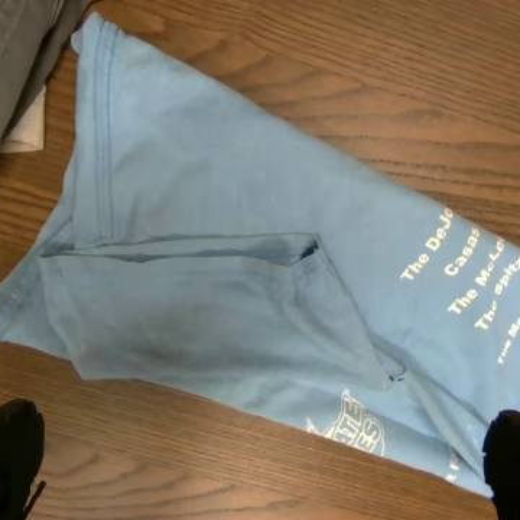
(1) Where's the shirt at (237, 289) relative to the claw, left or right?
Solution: left
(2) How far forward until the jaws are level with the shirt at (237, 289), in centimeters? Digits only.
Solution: 19.2
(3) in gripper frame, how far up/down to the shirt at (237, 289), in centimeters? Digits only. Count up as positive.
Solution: -7.6
